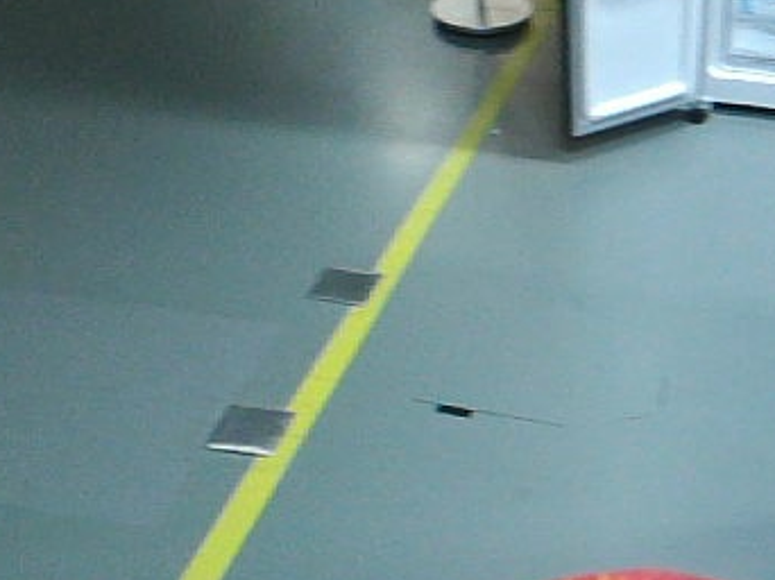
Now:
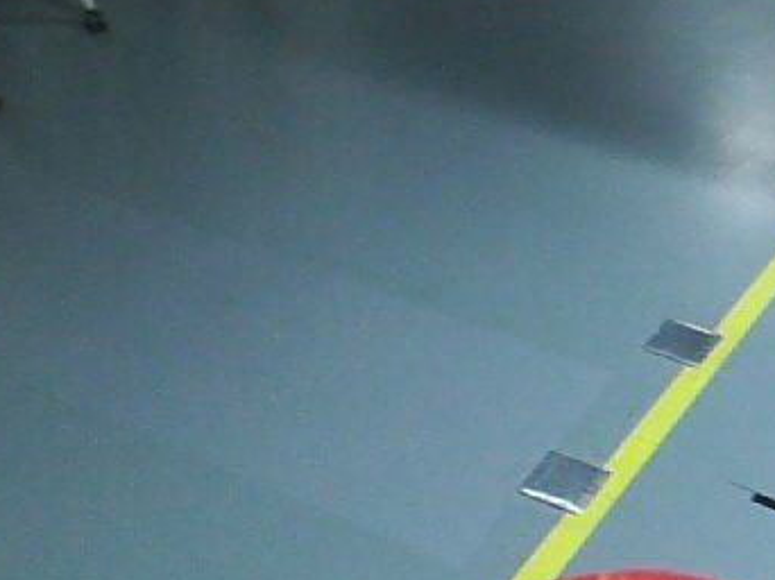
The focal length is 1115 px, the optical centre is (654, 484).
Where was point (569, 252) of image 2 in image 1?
[216, 222]
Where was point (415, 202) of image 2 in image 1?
[42, 200]
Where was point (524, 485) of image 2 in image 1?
[208, 441]
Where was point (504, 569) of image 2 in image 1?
[201, 521]
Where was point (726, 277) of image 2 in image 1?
[377, 221]
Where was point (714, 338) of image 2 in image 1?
[375, 277]
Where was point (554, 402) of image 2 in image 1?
[227, 361]
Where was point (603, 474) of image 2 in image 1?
[288, 416]
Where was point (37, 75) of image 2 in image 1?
out of view
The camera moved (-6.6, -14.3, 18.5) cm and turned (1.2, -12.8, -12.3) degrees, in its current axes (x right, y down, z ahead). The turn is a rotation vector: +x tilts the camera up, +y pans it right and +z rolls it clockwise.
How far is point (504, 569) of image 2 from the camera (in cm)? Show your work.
In image 1: (201, 521)
Lens distortion: small
Without the rotation = (201, 521) rotated by (-1.2, 12.8, 12.3) degrees = (469, 476)
Parallax in y = 476 − 569 = -93 px
Pixels from centre = 476 − 484 = -8 px
Depth = (focal length × move down − pixels from centre × move ahead) / parallax = (1115 × (-14.3) − (-8) × 18.5) / (-93) = (-15944.5 − (-148)) / (-93) = -15796.5 / (-93) = 169.9 cm
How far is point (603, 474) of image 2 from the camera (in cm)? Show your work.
In image 1: (288, 416)
Lens distortion: small
Without the rotation = (288, 416) rotated by (-1.2, 12.8, 12.3) degrees = (567, 395)
Parallax in y = 395 − 474 = -79 px
Pixels from centre = 395 − 484 = -89 px
Depth = (focal length × move down − pixels from centre × move ahead) / parallax = (1115 × (-14.3) − (-89) × 18.5) / (-79) = (-15944.5 − (-1646.5)) / (-79) = -14298 / (-79) = 181.0 cm
